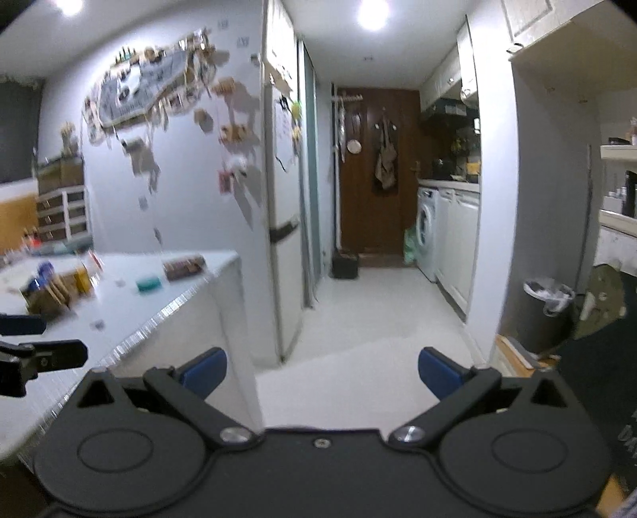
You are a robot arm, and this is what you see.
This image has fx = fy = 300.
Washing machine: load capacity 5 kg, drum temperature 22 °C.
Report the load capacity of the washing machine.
The washing machine's load capacity is 5 kg.
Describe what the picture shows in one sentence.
A black gripper with blue pads is held in a home with a white table at left, a decorated wall, and a narrow kitchen passage with a washing machine leading to a brown door.
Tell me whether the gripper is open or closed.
It is open.
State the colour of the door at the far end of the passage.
The door is brown.
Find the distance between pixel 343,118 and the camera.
2.84 m
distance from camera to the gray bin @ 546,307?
0.94 m
